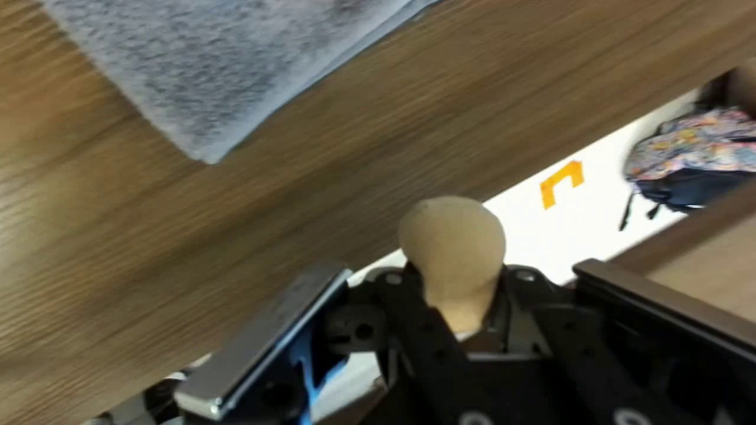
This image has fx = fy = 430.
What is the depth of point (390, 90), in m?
0.220
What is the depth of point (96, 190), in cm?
20.0
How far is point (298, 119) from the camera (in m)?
0.213
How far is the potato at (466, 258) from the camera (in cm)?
15.1
